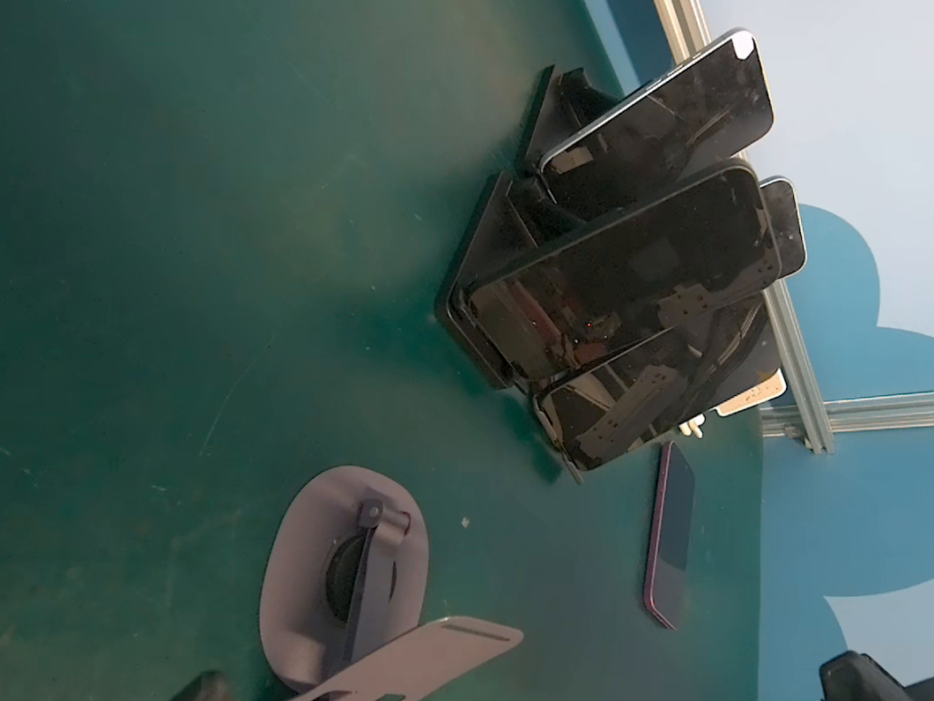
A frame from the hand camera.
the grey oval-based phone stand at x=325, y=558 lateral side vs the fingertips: Left.
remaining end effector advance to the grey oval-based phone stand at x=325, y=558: 10.9 centimetres.
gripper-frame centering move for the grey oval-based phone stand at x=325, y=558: Left 7.8 centimetres, down 8.3 centimetres.
